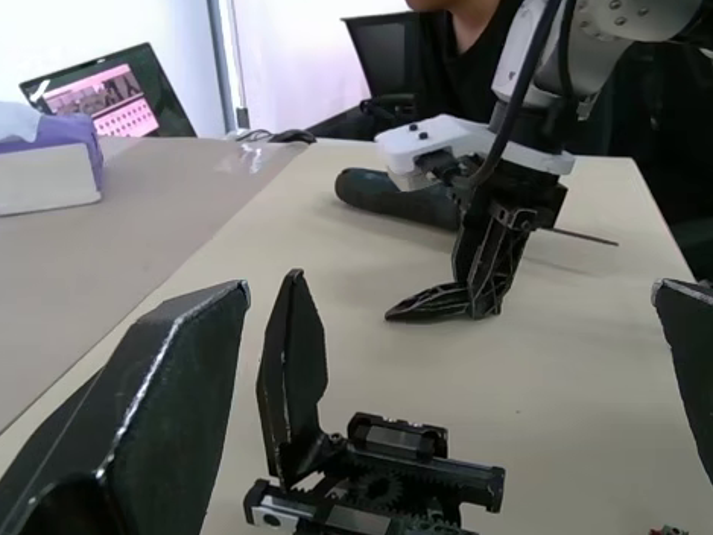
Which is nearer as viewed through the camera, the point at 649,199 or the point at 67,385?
the point at 67,385

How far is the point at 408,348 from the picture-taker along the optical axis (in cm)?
37.6

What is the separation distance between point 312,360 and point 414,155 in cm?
18.5

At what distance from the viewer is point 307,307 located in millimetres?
191

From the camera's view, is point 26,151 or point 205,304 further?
point 26,151

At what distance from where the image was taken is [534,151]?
349mm

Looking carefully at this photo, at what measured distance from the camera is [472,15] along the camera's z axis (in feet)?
2.991

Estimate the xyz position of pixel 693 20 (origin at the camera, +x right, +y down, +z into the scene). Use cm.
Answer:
(17.3, -12.7, 29.6)

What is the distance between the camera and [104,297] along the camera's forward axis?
461 millimetres

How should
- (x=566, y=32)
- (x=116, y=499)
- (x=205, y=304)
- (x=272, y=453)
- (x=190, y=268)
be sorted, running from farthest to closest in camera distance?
(x=190, y=268) → (x=566, y=32) → (x=272, y=453) → (x=205, y=304) → (x=116, y=499)

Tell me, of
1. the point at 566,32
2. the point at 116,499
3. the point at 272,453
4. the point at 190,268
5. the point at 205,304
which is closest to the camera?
the point at 116,499

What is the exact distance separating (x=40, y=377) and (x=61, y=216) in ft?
0.900

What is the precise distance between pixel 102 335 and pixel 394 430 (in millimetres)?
266

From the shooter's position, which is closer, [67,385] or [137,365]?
[137,365]

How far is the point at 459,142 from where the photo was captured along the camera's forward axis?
35.2 centimetres

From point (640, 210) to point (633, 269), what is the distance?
125 millimetres

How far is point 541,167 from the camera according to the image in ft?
1.146

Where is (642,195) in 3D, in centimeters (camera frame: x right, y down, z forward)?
(28.2, -7.2, 57.6)

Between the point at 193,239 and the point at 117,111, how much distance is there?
78.0 cm

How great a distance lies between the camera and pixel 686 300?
3.48 inches

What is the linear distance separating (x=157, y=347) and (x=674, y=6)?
12.40 inches

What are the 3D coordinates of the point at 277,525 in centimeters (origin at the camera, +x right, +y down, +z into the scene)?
(-2.6, 8.5, 20.2)

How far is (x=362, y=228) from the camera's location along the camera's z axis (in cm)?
53.8
